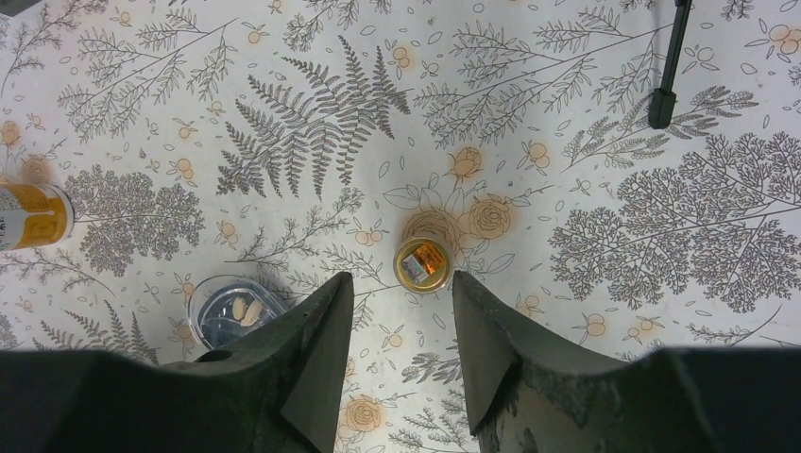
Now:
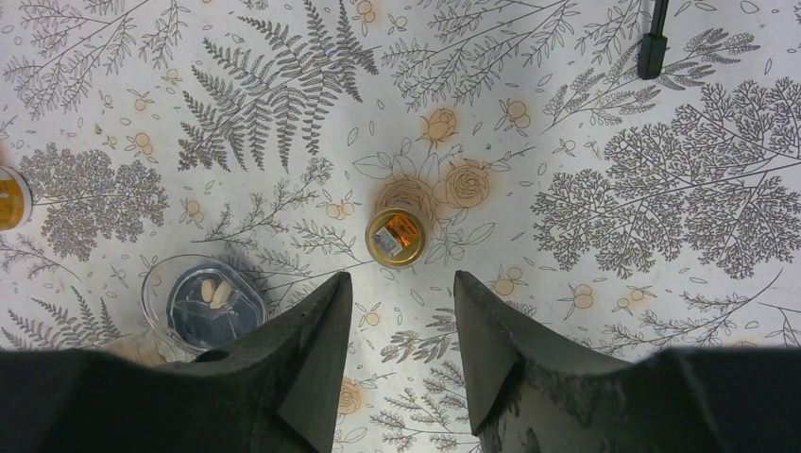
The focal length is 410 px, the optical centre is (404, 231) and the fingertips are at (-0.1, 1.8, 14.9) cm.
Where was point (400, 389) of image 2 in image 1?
[419, 408]
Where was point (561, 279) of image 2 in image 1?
[575, 308]
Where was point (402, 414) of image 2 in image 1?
[420, 433]
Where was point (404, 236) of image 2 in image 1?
[430, 264]
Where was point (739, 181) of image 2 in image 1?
[740, 223]
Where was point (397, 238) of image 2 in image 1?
[423, 265]
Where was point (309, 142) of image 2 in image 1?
[342, 173]
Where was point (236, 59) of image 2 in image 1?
[278, 95]
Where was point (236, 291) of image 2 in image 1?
[267, 310]
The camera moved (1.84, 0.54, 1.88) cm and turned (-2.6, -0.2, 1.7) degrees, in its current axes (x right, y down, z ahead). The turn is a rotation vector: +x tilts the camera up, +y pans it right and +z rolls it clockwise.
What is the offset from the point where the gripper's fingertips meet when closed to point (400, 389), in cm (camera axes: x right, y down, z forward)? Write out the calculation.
Same point in image 1: (419, 408)
Lens distortion: small
Corrected for the turn = (419, 408) rotated by (2.6, 0.2, -1.7) degrees = (425, 386)
Disparity in x = 425 − 400 = 25 px
Pixels from centre = 425 − 404 = 21 px
Depth = (focal length × move right − pixels from centre × move ahead) / disparity = (410 × 1.84 − 21 × 1.88) / 25 = (754.4 − 39.48) / 25 = 714.92 / 25 = 28.6 cm
Right of the camera = (x − centre x) × depth / focal length = (400 − 404) × 28.6 / 410 = -0.3 cm
Down from the camera = (y − centre y) × depth / focal length = (389 − 231) × 28.6 / 410 = 11.0 cm
Offset = (right, down, depth) − fingertips = (-0.3, 11.0, 28.6) − (-0.1, 1.8, 14.9) = (-0.2, 9.2, 13.7) cm
Would closing now pinch that exact spot? no
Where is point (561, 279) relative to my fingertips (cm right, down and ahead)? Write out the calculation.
Same point in image 1: (575, 308)
Lens distortion: small, but there's too little parallax to triangulate reliably
Estimated depth ≈ 24.8 cm
Right of the camera = (x − centre x) × depth / focal length = (561 − 404) × 24.8 / 410 = 9.5 cm
Down from the camera = (y − centre y) × depth / focal length = (279 − 231) × 24.8 / 410 = 2.9 cm
Offset = (right, down, depth) − fingertips = (9.5, 2.9, 24.8) − (-0.1, 1.8, 14.9) = (9.6, 1.1, 9.9) cm
Would closing now pinch that exact spot? no
